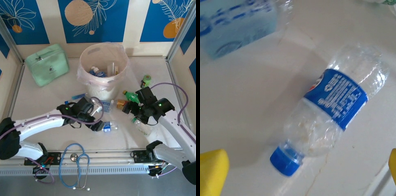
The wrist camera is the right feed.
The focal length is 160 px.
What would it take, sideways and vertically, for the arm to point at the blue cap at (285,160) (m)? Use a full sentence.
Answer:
The gripper is lined up with the blue cap at (285,160) once it moves 0.02 m to the left and 0.05 m down.
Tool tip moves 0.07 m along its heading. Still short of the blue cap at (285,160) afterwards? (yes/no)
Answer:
No.
